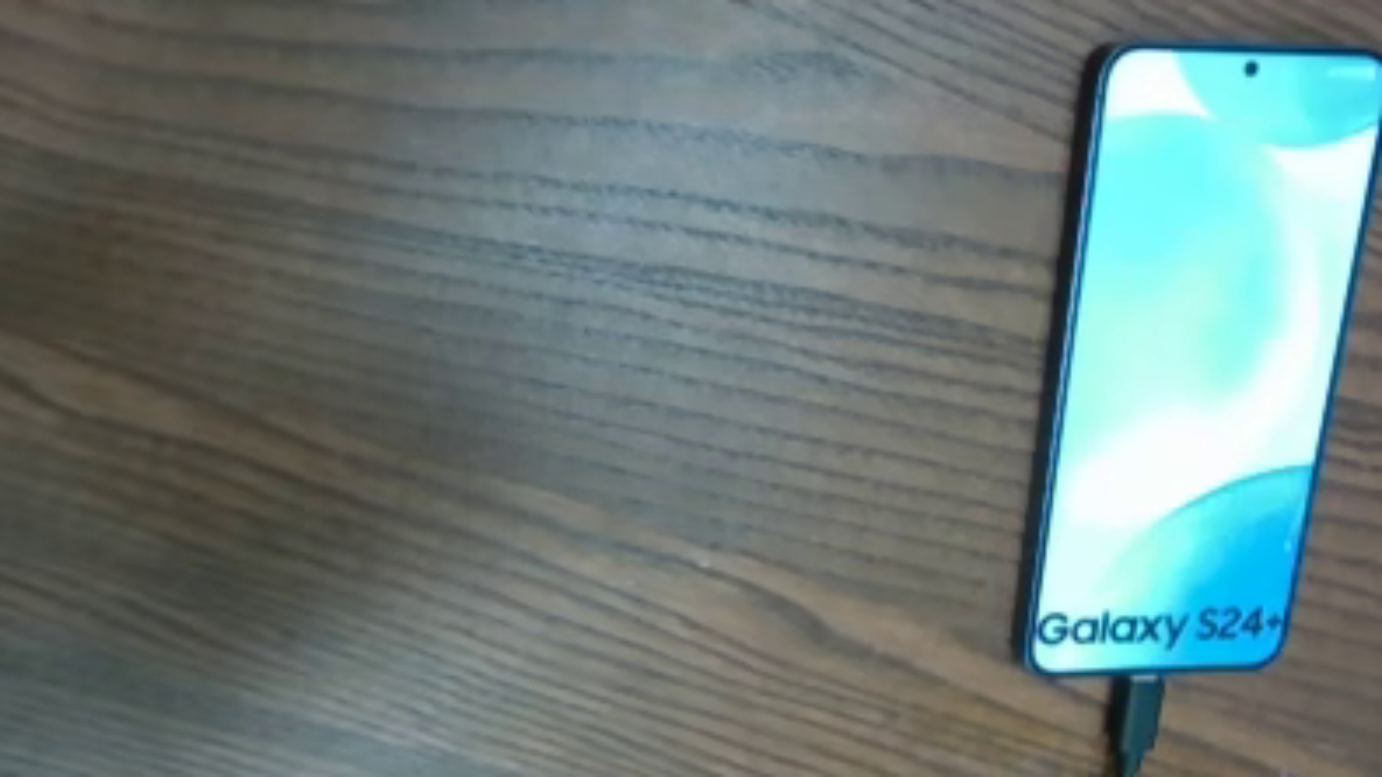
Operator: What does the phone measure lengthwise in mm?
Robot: Approx. 157 mm.
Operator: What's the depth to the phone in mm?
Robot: Approx. 269 mm.
